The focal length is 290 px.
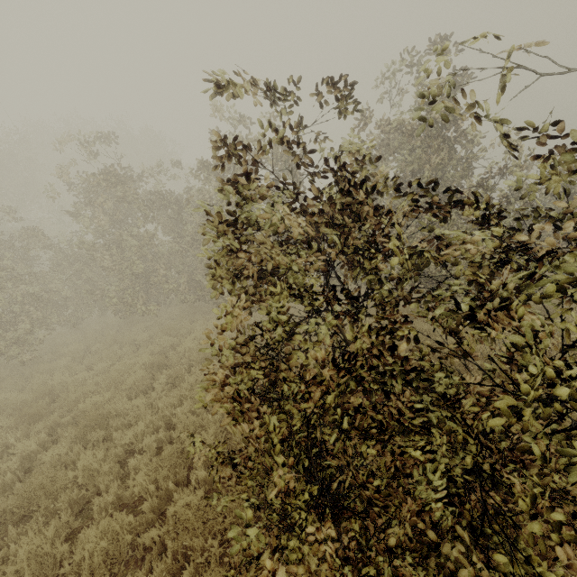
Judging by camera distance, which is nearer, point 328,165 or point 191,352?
point 328,165

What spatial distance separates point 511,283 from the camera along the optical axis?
1.32m

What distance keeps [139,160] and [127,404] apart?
29.7 metres

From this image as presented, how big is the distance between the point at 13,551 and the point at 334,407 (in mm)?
4831

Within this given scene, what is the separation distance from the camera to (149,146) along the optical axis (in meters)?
29.3

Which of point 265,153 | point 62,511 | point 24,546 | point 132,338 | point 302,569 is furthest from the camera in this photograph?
point 132,338

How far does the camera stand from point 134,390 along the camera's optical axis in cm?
748

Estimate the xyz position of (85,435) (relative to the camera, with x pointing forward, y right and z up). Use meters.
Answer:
(6.02, -4.24, -3.07)

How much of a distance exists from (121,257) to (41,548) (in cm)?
933

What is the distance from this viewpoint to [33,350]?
9.68m

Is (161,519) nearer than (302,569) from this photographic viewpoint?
No

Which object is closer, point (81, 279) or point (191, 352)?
point (191, 352)

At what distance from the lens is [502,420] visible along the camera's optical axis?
4.35ft

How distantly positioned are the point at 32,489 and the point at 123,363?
12.7 ft

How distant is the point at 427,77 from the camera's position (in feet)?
6.13

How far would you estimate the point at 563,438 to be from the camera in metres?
1.99

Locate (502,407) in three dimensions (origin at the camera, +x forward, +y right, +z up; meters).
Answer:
(1.32, 0.98, -0.55)

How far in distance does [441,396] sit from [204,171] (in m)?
9.85

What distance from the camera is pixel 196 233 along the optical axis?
1178 cm

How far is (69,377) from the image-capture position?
855 centimetres

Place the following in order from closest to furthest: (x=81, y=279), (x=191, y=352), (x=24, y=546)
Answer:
(x=24, y=546) → (x=191, y=352) → (x=81, y=279)
